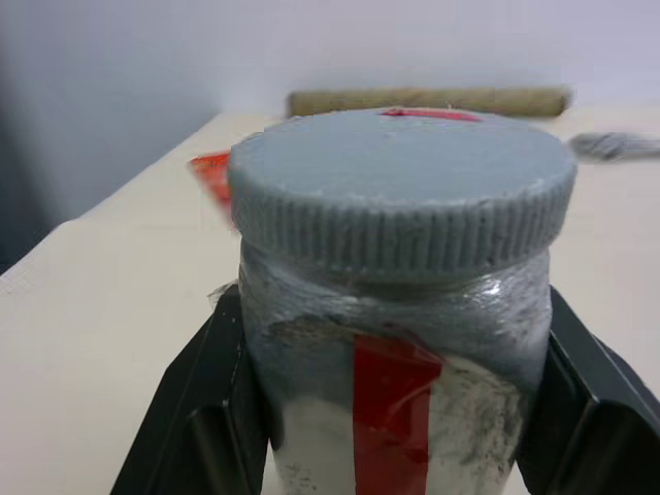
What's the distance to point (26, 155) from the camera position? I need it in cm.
77.5
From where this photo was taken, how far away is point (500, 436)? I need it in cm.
6.3
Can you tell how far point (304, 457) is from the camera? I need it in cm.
6.8
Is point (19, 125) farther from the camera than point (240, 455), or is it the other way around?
point (19, 125)
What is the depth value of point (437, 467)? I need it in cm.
6.3
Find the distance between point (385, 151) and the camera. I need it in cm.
6.1
